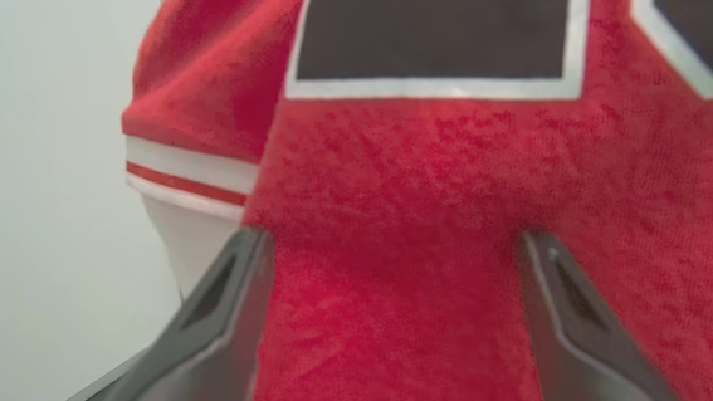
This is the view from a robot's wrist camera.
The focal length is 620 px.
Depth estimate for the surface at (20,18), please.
It's 57.3 centimetres away.
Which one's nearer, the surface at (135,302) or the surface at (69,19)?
The surface at (69,19) is in front.
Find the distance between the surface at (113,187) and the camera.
Its depth is about 72.0 centimetres.
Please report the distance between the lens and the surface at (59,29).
60.8 centimetres, roughly.
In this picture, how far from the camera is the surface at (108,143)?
The camera is 69.8 centimetres from the surface at (108,143).
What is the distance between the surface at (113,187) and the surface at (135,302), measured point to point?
Straight line: 16.7 centimetres.
